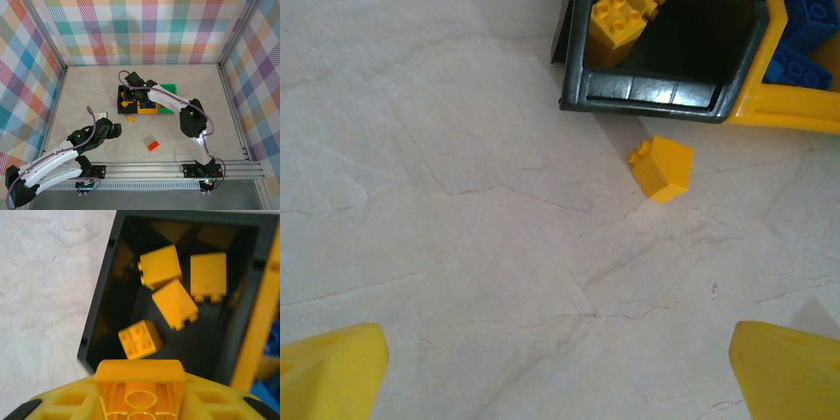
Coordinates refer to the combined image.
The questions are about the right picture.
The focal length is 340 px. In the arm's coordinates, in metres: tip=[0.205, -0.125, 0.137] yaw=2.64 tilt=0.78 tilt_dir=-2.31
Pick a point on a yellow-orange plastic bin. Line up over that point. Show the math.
Yellow-orange plastic bin: pixel (796, 114)
Going straight down, the gripper lands at: (510, 327)
Error right in the picture ≈ 0.197 m
Error up in the picture ≈ 0.144 m
Picture right, in the arm's axes = (cos(yaw), sin(yaw)) = (cos(2.64), sin(2.64)) = (-0.877, 0.481)
Picture up, in the arm's axes = (-sin(yaw), cos(yaw)) = (-0.481, -0.877)
Move = error right · picture right + error up · picture up = 0.197 · (-0.877, 0.481) + 0.144 · (-0.481, -0.877) = (-0.242, -0.032) m
Target = tip + move = (0.205, -0.125) + (-0.242, -0.032) = (-0.037, -0.157) m
Length of the move = √((-0.242)² + (-0.032)²) = 0.244 m
Lined up before moving (within 0.02 m)? 0.244 ≥ 0.02, so no
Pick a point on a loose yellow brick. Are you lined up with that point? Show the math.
Loose yellow brick: pixel (662, 165)
Going straight down, the gripper lands at: (510, 327)
Error right in the picture ≈ 0.090 m
Error up in the picture ≈ 0.097 m
Picture right, in the arm's axes = (cos(yaw), sin(yaw)) = (cos(2.64), sin(2.64)) = (-0.877, 0.481)
Picture up, in the arm's axes = (-sin(yaw), cos(yaw)) = (-0.481, -0.877)
Move = error right · picture right + error up · picture up = 0.090 · (-0.877, 0.481) + 0.097 · (-0.481, -0.877) = (-0.126, -0.042) m
Target = tip + move = (0.205, -0.125) + (-0.126, -0.042) = (0.079, -0.167) m
Length of the move = √((-0.126)² + (-0.042)²) = 0.133 m
Lined up (within 0.02 m)? 0.133 ≥ 0.02, so no
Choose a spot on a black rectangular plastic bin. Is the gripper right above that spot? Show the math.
Black rectangular plastic bin: pixel (647, 92)
Going straight down, the gripper lands at: (510, 327)
Error right in the picture ≈ 0.081 m
Error up in the picture ≈ 0.146 m
Picture right, in the arm's axes = (cos(yaw), sin(yaw)) = (cos(2.64), sin(2.64)) = (-0.877, 0.481)
Picture up, in the arm's axes = (-sin(yaw), cos(yaw)) = (-0.481, -0.877)
Move = error right · picture right + error up · picture up = 0.081 · (-0.877, 0.481) + 0.146 · (-0.481, -0.877) = (-0.141, -0.089) m
Target = tip + move = (0.205, -0.125) + (-0.141, -0.089) = (0.064, -0.214) m
Length of the move = √((-0.141)² + (-0.089)²) = 0.167 m
Lined up (within 0.02 m)? 0.167 ≥ 0.02, so no
